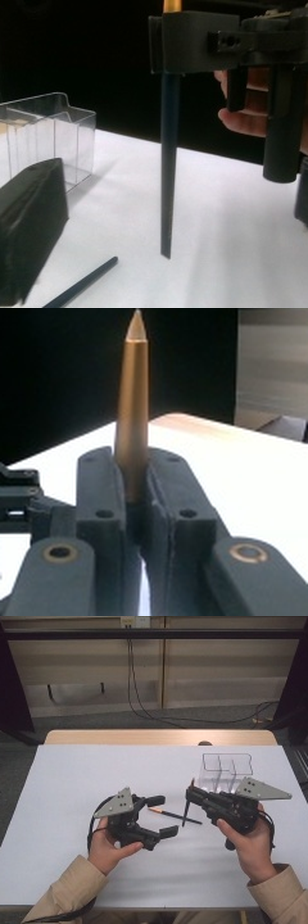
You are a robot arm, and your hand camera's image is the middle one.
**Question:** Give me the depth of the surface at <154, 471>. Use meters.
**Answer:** Around 0.097 meters

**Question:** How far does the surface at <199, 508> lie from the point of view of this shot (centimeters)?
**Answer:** Around 8.1 centimeters

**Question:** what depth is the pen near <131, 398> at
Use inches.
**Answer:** Around 3.7 inches

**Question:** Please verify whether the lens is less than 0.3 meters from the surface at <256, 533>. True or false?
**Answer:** False

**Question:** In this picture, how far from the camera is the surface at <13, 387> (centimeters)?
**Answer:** Around 141.0 centimeters

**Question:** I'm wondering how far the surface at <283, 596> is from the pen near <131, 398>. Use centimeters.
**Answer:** Around 5.1 centimeters

